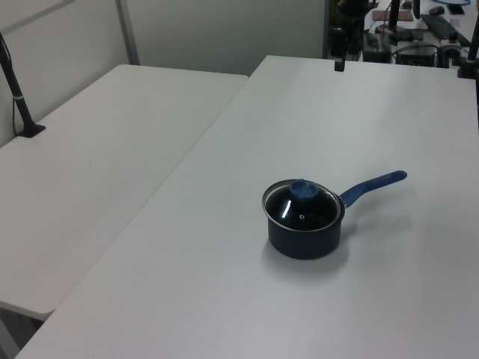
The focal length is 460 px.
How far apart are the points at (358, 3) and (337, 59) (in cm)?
12.2
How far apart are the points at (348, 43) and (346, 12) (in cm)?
6.7
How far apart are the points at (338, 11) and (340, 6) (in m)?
0.01
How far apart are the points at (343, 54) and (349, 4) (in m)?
0.10
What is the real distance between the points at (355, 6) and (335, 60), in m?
0.12
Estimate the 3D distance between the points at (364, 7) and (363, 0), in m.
0.01
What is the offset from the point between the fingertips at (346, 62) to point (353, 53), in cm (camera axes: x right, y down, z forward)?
2.4, -2.8, 2.5
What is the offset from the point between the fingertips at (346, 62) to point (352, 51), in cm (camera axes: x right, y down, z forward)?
2.1, -3.1, 2.4
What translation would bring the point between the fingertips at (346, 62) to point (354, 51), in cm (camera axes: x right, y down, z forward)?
2.5, -3.0, 2.2
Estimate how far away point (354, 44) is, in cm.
107.0
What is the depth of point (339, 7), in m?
0.95
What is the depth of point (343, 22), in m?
0.96
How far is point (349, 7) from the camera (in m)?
0.94
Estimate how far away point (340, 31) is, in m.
0.95
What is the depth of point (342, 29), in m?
0.96
